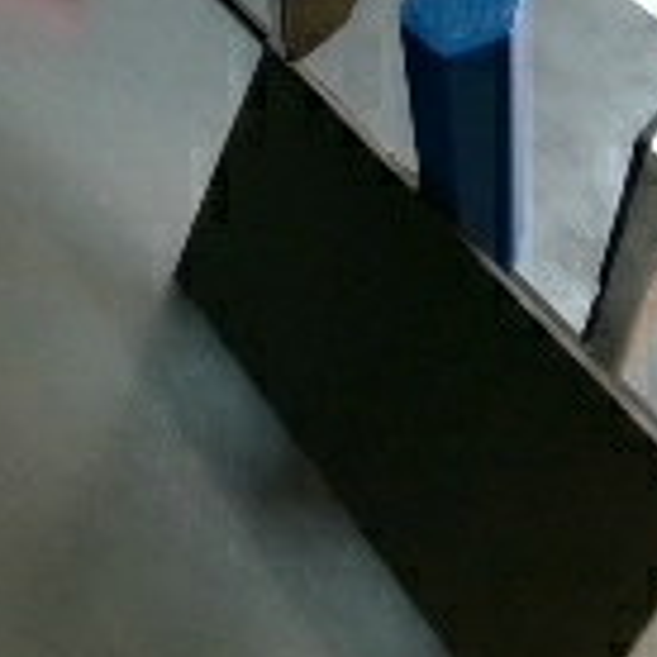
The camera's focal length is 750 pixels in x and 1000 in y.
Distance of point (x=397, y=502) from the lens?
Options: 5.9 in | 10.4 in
5.9 in
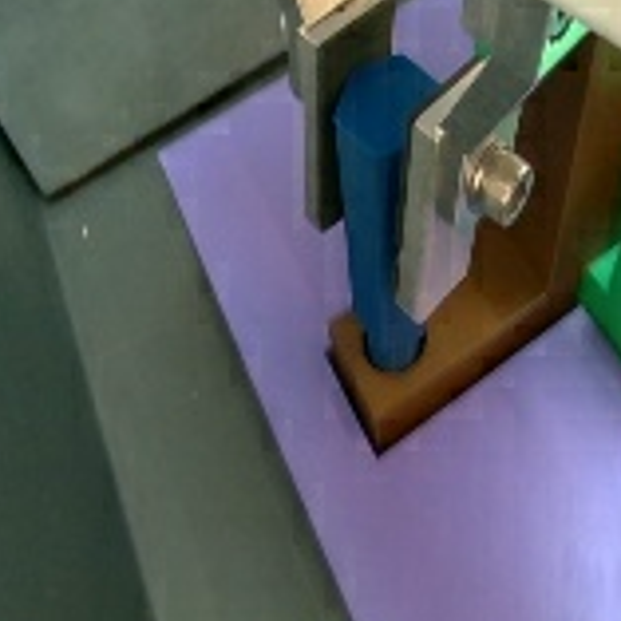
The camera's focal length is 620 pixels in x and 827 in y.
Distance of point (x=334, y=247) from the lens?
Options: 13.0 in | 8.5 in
8.5 in
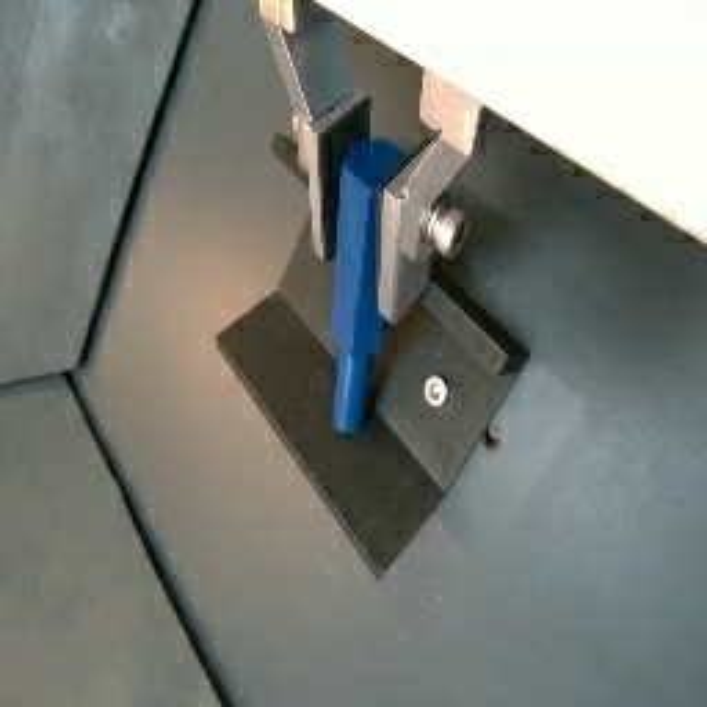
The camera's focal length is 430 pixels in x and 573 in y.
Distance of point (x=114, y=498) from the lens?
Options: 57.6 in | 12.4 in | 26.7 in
12.4 in
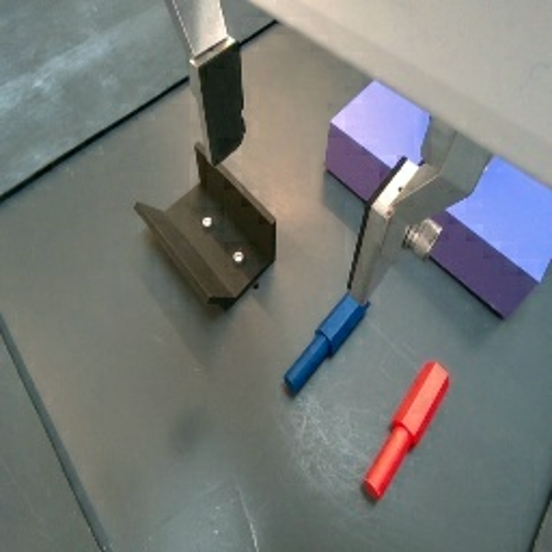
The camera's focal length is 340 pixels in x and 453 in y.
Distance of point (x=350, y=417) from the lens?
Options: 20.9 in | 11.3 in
11.3 in
